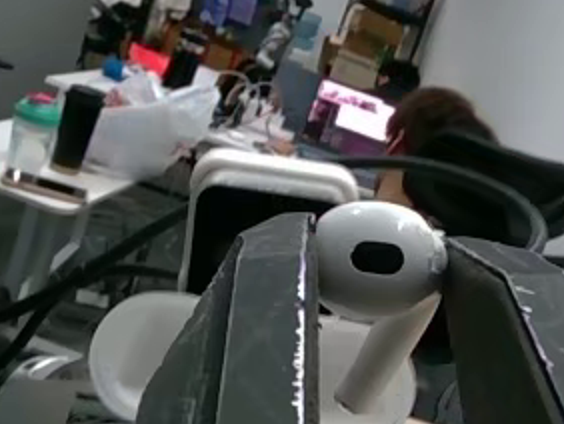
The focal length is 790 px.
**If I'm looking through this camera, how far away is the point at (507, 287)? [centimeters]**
7.8

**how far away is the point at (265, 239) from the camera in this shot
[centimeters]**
9.2

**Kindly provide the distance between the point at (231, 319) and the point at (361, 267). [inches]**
1.3

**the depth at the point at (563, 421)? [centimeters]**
6.2

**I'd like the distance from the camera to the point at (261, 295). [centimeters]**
7.5

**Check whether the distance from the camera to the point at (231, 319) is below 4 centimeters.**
nope

